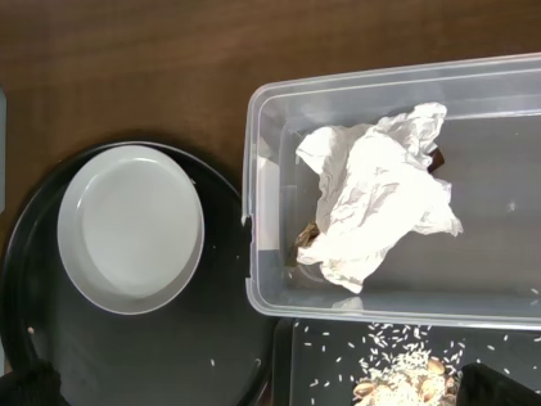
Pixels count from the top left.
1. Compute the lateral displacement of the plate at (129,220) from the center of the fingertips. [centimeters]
For the plate at (129,220): 14.9 cm left.
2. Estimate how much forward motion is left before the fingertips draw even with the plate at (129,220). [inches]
About 14.6 in along the axis.
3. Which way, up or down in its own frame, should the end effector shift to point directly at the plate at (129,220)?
It's down in the gripper's frame.
